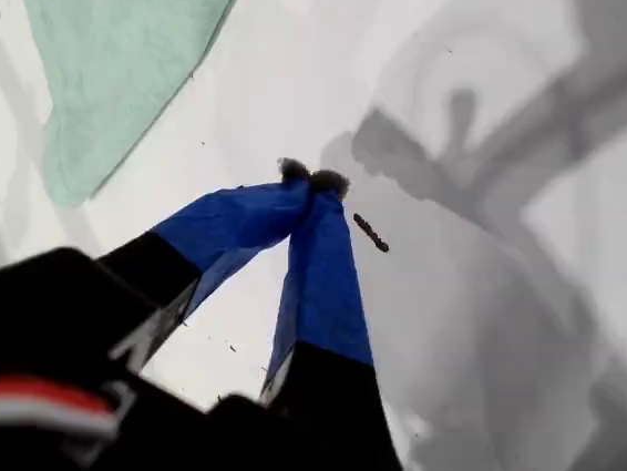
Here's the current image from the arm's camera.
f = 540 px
point (530, 416) depth (inches)	6
point (117, 171) depth (inches)	10
point (538, 403) depth (inches)	6
